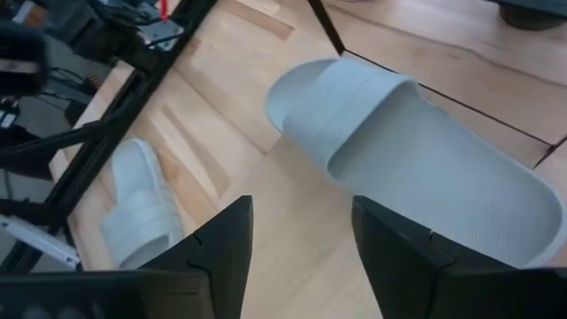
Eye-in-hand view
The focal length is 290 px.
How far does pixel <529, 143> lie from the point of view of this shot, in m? 0.251
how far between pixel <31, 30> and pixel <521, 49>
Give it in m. 0.431
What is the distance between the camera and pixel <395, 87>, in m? 0.224
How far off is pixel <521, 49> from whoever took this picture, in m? 0.274
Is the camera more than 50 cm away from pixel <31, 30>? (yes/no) No
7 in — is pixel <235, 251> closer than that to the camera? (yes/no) Yes
